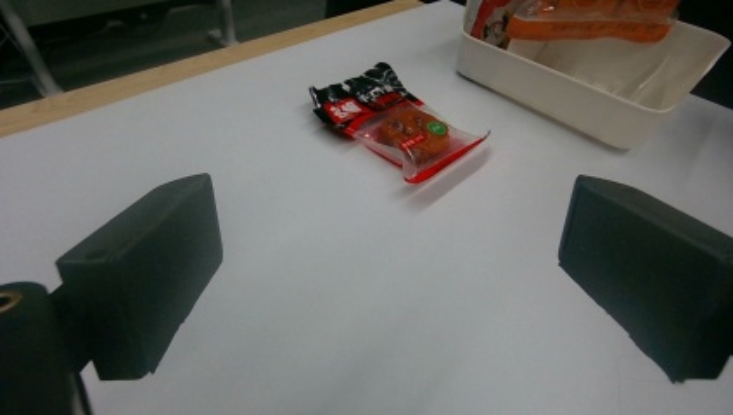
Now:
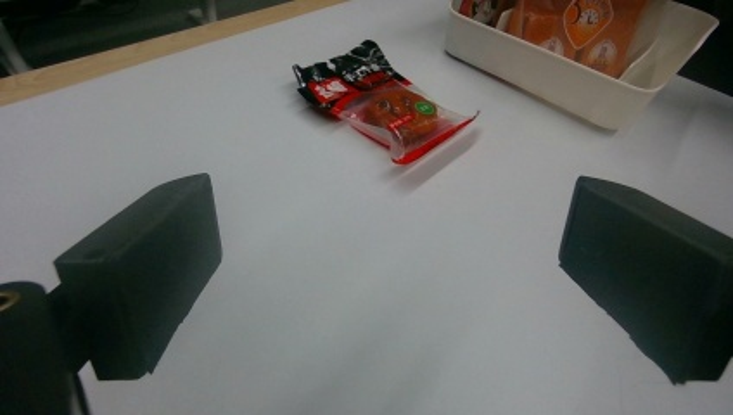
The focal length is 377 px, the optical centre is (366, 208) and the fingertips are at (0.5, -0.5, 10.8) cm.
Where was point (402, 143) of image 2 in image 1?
[414, 162]
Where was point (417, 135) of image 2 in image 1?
[429, 155]
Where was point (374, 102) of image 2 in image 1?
[387, 123]
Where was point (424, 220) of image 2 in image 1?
[435, 237]
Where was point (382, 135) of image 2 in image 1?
[395, 154]
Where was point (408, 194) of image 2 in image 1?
[420, 212]
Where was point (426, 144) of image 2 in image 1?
[438, 163]
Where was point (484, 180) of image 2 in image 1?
[496, 199]
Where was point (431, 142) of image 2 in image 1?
[443, 161]
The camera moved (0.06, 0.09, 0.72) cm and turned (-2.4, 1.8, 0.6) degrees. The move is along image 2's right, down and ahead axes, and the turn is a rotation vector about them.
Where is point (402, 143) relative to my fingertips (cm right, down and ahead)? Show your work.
Match in image 1: (414, 162)
Lens distortion: small
Without the rotation = (414, 162) rotated by (2.4, -1.8, -0.6) degrees = (402, 146)
Shift in y = 146 - 143 = 3 px, too small to triangulate
Estimated depth: about 29.5 cm
Right of the camera = (x - centre x) * depth / focal length = (402 - 366) * 29.5 / 377 = 2.8 cm
Down from the camera = (y - centre y) * depth / focal length = (143 - 208) * 29.5 / 377 = -5.1 cm
From the fingertips = (right, down, depth) - fingertips = (2.8, -5.1, 29.5) - (0.5, -0.5, 10.8) = (2.3, -4.6, 18.7) cm
Between the fingers? no
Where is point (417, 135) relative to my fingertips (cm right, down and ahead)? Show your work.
Match in image 1: (429, 155)
Lens distortion: small
Without the rotation = (429, 155) rotated by (2.4, -1.8, -0.6) degrees = (417, 138)
Shift in y = 138 - 135 = 3 px, too small to triangulate
Estimated depth: about 30.5 cm
Right of the camera = (x - centre x) * depth / focal length = (417 - 366) * 30.5 / 377 = 4.1 cm
Down from the camera = (y - centre y) * depth / focal length = (135 - 208) * 30.5 / 377 = -5.9 cm
From the fingertips = (right, down, depth) - fingertips = (4.1, -5.9, 30.5) - (0.5, -0.5, 10.8) = (3.6, -5.4, 19.7) cm
Between the fingers? no
